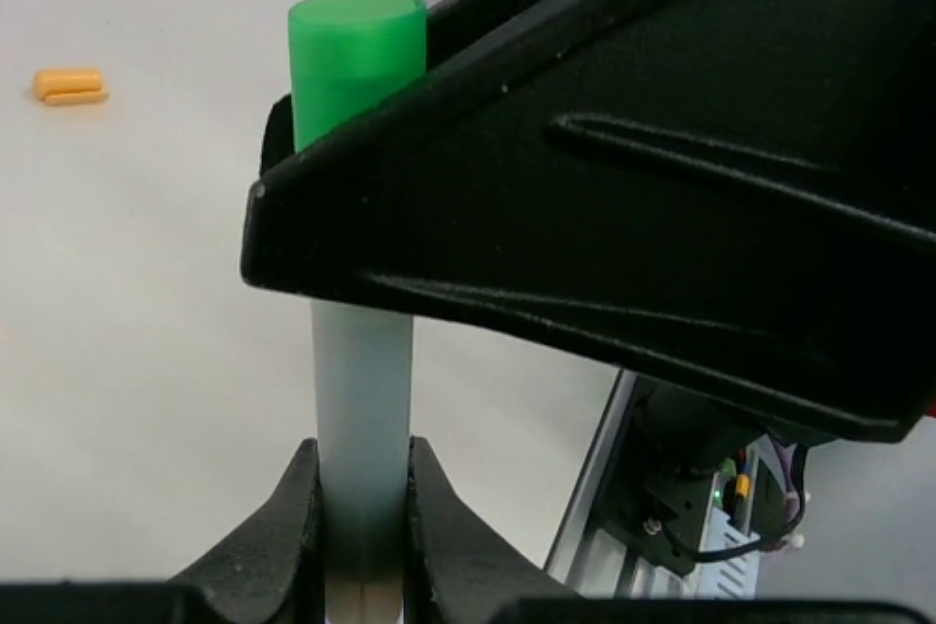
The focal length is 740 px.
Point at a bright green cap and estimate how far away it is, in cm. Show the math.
Position in the image: (355, 43)
Edge pixels: (292, 72), (425, 65)
Apparent size = √((425 - 292)² + (72 - 65)²) = 133 px
Physical size ≈ 1.5 cm
Depth = focal length × physical size / apparent size = 740 × 1.5 / 133 = 8.3 cm
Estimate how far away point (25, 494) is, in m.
0.329
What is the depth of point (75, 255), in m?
0.412
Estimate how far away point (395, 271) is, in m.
0.085
